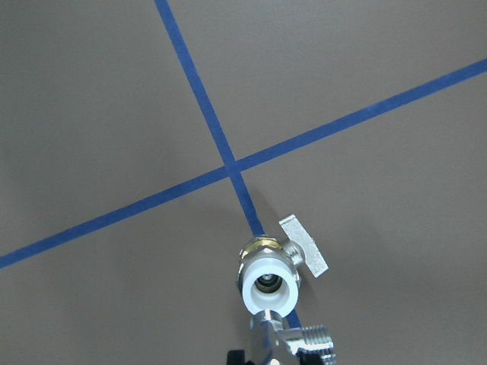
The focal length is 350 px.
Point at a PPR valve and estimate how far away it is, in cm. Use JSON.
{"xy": [268, 284], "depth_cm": 23.2}
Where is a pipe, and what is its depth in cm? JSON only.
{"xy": [293, 343], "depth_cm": 15.9}
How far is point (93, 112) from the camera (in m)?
0.304
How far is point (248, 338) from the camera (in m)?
0.308
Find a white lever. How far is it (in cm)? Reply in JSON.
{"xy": [304, 246], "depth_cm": 24.9}
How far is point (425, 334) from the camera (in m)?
0.301
